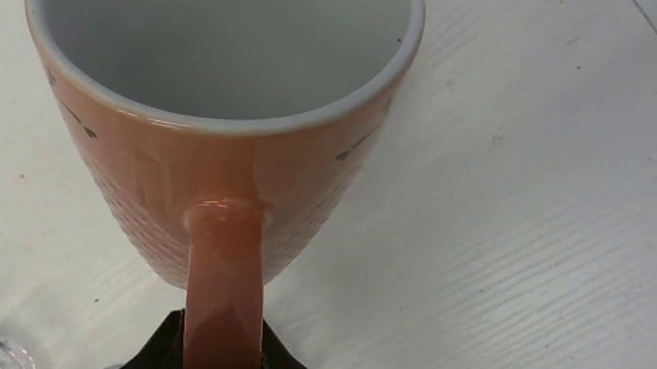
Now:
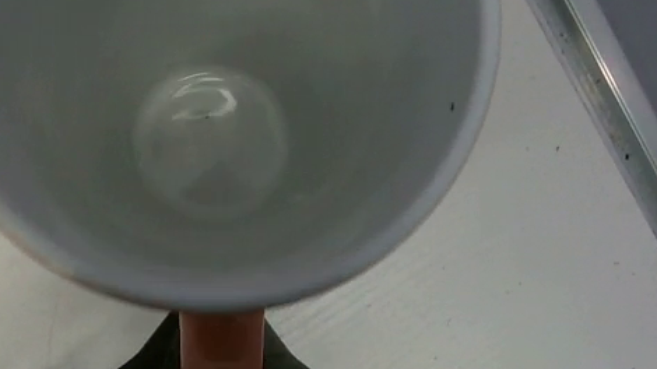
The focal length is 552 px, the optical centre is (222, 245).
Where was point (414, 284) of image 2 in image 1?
[526, 277]
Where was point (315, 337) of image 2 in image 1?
[430, 313]
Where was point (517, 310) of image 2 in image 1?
[637, 313]
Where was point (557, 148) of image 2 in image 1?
out of view
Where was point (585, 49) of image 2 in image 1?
out of view
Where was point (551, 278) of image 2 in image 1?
out of view
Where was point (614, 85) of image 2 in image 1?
out of view
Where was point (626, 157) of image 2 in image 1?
out of view
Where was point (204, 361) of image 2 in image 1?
on the gripper
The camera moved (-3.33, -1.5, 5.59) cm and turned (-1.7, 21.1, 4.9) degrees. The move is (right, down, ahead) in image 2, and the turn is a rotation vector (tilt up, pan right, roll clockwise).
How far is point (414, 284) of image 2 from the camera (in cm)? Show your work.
Same point in image 1: (526, 277)
Lens distortion: small
With the camera's turn undone = (526, 277) rotated by (1.7, -21.1, -4.9) degrees = (298, 243)
Shift in x = 298 − 414 = -116 px
Pixels from centre = 298 − 222 = 76 px
Depth = (focal length × move right − pixels from centre × move ahead) ÷ shift = (552 × (-3.33) − 76 × 5.59) ÷ (-116) = (-1838.16 − 424.84) ÷ (-116) = -2263 ÷ (-116) = 19.5 cm
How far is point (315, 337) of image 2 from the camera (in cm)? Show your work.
Same point in image 1: (430, 313)
Lens distortion: small
With the camera's turn undone = (430, 313) rotated by (1.7, -21.1, -4.9) degrees = (222, 284)
Shift in x = 222 − 315 = -93 px
Pixels from centre = 222 − 222 = 0 px
Depth = (focal length × move right − pixels from centre × move ahead) ÷ shift = (552 × (-3.33) − 0 × 5.59) ÷ (-93) = (-1838.16 − 0) ÷ (-93) = -1838.16 ÷ (-93) = 19.8 cm
